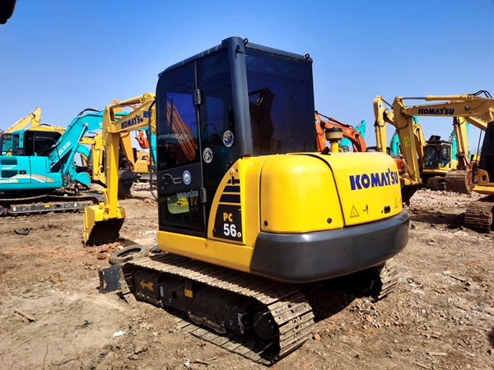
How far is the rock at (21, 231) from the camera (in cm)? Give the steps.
Edges: (14, 231), (29, 231)
Physical size: about 34.6 cm
Size in the image = 29 - 14 = 15 px
Focal length: about 390 px
Depth = focal length * physical size / size in the image = 390 * 34.6 / 15 = 899.6 cm
